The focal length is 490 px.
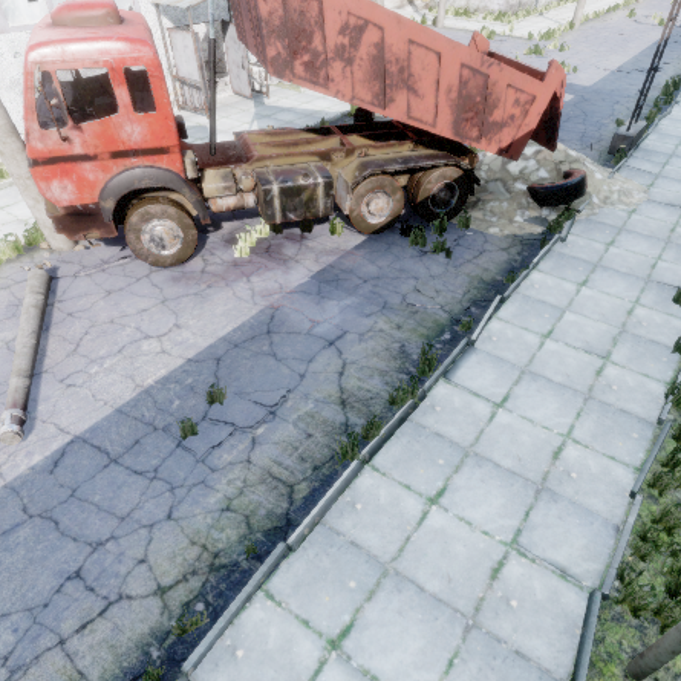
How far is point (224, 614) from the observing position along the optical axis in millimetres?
4706

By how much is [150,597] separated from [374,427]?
3.22 meters

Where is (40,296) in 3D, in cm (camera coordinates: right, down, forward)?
(-513, -72, 879)

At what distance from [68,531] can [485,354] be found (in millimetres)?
6267

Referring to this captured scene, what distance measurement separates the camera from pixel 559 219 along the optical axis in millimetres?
11555

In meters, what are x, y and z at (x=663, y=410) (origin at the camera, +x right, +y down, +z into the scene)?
(4.64, 1.02, 6.73)

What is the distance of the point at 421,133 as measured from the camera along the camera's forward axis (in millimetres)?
11353

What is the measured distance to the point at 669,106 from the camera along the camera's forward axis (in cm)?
1904

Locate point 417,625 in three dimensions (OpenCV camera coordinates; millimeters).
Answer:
(781, 2902, 4703)

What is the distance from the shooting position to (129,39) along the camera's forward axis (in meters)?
7.76

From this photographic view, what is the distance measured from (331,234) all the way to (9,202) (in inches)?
305

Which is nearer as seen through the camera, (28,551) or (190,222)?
(28,551)

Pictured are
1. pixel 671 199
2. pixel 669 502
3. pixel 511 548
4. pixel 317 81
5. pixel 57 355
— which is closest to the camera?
pixel 511 548

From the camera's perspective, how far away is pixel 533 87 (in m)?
9.90

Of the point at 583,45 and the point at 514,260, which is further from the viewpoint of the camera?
the point at 583,45

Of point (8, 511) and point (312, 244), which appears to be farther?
point (312, 244)

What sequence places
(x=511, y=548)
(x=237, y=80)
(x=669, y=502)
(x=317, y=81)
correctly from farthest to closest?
1. (x=237, y=80)
2. (x=317, y=81)
3. (x=669, y=502)
4. (x=511, y=548)

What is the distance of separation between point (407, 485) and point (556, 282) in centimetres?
578

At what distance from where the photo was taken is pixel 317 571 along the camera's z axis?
5166mm

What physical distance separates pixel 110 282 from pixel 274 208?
3.40 m

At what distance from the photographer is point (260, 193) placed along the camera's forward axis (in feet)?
32.4

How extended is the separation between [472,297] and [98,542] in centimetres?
706

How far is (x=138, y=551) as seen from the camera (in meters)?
5.40
